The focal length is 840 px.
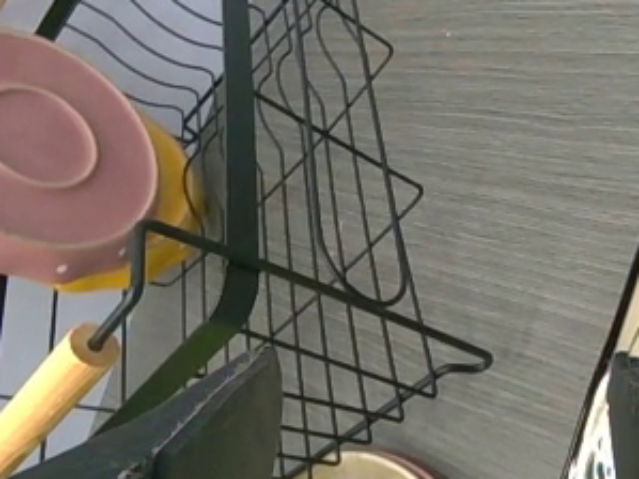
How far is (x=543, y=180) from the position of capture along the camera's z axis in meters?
0.437

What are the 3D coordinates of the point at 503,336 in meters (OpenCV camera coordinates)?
(0.095, 0.051, 0.426)

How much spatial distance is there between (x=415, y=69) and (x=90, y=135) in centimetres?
22.8

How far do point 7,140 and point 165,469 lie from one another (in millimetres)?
516

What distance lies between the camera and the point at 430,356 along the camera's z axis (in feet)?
1.499

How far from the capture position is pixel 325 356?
52.7 cm

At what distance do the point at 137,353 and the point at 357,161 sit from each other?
27.8cm

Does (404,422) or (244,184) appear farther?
(404,422)

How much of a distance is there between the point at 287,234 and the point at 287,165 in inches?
2.47

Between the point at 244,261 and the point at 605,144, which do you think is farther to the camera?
the point at 605,144

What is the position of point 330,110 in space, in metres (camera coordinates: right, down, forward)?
(0.009, -0.092, 0.614)

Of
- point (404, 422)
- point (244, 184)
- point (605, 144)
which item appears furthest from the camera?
point (404, 422)

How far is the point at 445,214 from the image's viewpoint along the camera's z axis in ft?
1.602

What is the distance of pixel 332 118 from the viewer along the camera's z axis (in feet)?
1.991

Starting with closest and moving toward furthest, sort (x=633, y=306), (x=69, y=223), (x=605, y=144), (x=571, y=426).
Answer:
(x=633, y=306) → (x=571, y=426) → (x=605, y=144) → (x=69, y=223)

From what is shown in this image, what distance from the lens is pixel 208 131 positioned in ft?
2.458

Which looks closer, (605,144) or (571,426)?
(571,426)

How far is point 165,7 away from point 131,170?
222 mm

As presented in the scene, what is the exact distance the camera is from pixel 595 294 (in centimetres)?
39.0

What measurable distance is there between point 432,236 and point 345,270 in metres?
0.072

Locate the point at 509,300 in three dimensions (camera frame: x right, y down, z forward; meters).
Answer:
(0.100, 0.032, 0.431)

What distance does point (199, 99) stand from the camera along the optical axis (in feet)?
2.562

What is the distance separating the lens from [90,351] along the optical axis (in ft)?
0.969
